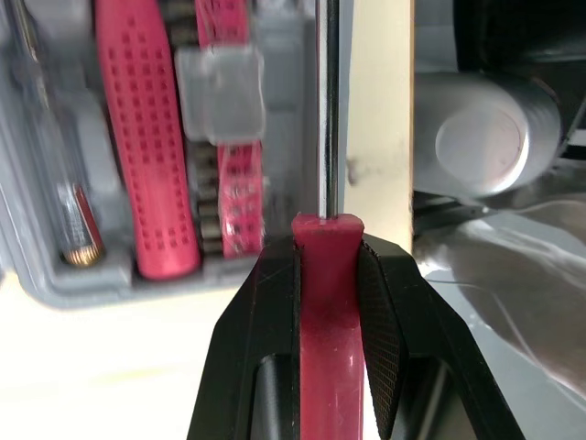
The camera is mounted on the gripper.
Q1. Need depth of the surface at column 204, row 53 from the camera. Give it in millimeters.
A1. about 117mm

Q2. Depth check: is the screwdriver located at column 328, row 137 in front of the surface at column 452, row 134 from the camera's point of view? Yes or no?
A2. yes

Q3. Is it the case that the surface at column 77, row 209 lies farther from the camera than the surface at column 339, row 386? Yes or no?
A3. yes

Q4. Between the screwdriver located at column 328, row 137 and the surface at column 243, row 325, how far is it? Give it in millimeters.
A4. about 48mm

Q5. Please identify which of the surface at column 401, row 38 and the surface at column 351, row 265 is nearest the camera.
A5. the surface at column 351, row 265

